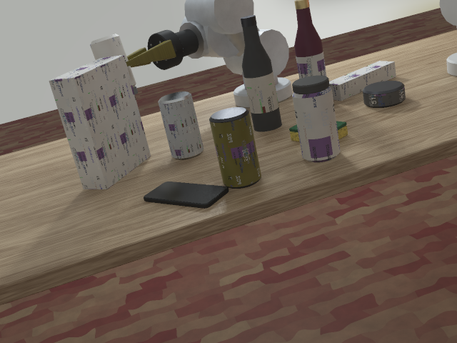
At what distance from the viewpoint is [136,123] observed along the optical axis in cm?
116.3

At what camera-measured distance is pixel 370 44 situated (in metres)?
5.259

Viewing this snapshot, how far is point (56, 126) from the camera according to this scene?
187.58 inches

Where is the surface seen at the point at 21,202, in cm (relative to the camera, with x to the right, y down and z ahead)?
(-39.4, 5.9, 110.8)

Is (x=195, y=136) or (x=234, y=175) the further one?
(x=195, y=136)

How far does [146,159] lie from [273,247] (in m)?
1.156

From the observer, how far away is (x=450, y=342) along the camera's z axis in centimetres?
158.6

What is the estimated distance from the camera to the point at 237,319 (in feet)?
6.152

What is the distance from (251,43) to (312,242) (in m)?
1.224

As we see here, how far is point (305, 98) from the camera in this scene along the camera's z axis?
95.2cm

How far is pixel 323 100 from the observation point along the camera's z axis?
953 mm

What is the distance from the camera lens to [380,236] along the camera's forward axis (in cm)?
217.1

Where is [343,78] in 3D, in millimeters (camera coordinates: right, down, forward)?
(262, -210, 1324)

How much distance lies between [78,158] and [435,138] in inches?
24.95

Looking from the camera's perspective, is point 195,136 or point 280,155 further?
point 195,136

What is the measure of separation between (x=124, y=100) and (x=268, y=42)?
1.304 feet

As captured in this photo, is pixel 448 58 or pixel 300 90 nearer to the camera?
pixel 300 90
